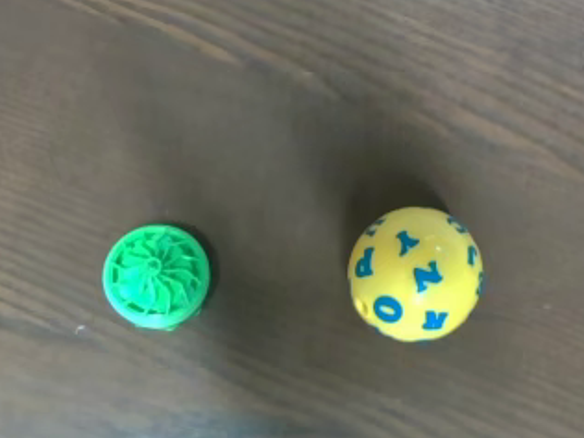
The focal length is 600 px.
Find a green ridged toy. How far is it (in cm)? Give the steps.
Pixel: (158, 278)
Edge pixels: (104, 277), (209, 277)
Span in the image = 209 − 104 = 105 px
True span ≈ 5.1 cm
Distance from the camera = focal length × true span ÷ span in the image = 600 × 5.1 ÷ 105 = 29.1 cm
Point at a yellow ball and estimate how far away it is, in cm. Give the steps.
Pixel: (416, 265)
Edge pixels: (368, 322), (463, 226)
Span in the image = √((463 − 368)² + (322 − 226)²) = 135 px
True span ≈ 6.2 cm
Distance from the camera = focal length × true span ÷ span in the image = 600 × 6.2 ÷ 135 = 27.6 cm
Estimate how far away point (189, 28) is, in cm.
35.7
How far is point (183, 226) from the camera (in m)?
0.33
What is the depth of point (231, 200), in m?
0.33
